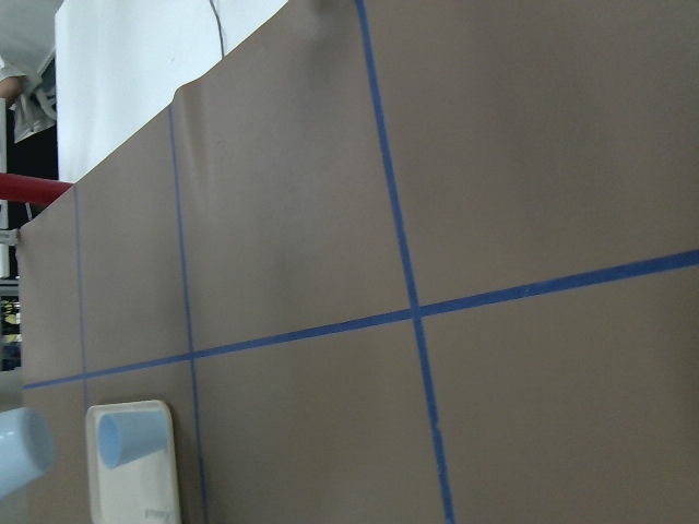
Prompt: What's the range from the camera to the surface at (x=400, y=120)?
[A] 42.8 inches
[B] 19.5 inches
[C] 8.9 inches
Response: [B]

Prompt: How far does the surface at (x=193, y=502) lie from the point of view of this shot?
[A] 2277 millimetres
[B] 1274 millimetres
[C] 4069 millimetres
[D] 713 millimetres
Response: [D]

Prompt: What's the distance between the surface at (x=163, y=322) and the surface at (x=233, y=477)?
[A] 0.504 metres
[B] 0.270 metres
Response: [B]

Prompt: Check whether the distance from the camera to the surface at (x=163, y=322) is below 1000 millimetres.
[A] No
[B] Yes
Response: [B]

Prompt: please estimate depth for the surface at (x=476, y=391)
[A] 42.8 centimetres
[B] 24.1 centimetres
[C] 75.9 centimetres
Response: [A]

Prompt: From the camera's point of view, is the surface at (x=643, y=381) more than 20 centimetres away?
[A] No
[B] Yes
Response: [B]

